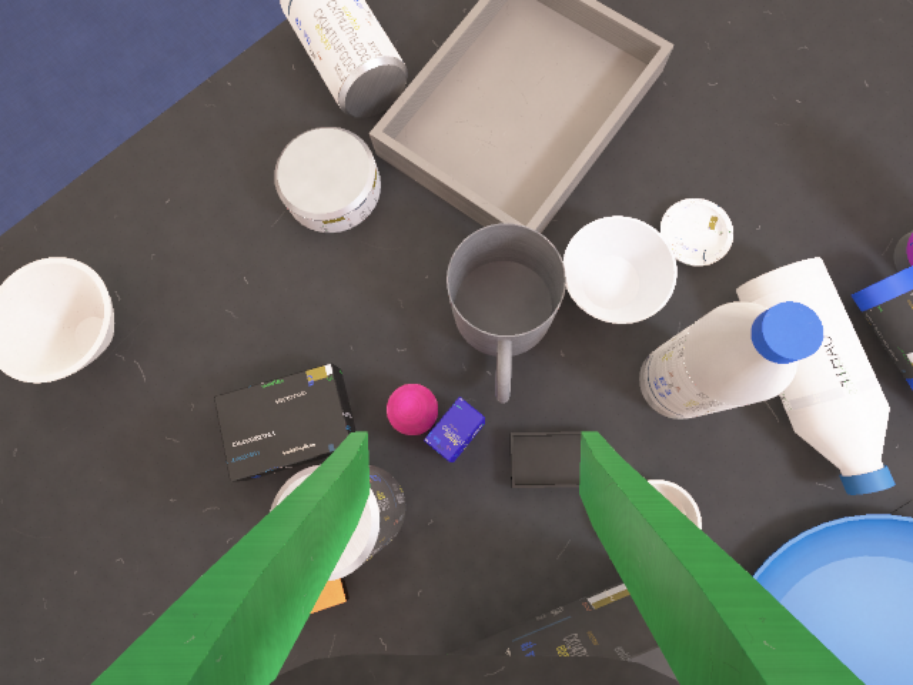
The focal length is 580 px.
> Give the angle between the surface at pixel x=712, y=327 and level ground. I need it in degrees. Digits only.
64
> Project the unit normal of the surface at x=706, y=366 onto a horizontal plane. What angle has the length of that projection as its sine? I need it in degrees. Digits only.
65
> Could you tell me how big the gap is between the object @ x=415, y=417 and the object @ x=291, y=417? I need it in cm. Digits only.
3
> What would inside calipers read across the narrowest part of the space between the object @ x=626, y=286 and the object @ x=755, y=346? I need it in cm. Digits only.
2
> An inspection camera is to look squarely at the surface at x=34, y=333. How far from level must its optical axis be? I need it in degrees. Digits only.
32
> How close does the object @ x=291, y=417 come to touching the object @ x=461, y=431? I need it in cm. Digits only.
6
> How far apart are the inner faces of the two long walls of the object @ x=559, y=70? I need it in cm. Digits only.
15
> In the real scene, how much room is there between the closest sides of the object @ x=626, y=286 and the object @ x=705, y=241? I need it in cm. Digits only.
2
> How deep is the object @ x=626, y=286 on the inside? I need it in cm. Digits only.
3
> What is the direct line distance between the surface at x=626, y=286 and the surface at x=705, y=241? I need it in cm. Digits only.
8
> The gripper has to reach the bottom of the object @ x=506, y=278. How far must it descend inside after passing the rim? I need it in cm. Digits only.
7
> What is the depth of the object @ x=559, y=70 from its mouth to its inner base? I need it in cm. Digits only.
3
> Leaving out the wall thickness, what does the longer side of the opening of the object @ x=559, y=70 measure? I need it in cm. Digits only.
20
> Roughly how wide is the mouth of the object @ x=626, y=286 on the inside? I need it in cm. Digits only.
8
